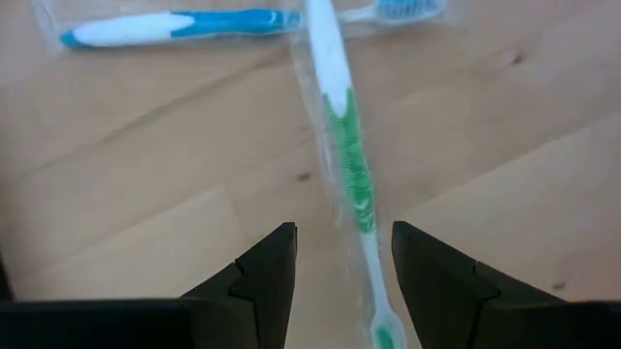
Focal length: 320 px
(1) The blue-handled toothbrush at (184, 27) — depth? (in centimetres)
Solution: 14.2 cm
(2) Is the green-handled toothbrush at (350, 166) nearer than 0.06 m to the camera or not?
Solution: no
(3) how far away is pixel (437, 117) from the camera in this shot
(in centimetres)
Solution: 13.9 cm
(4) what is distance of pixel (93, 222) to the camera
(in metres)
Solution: 0.142 m
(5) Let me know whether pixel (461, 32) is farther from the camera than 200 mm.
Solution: no
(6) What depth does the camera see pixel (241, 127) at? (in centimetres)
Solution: 14.3 cm
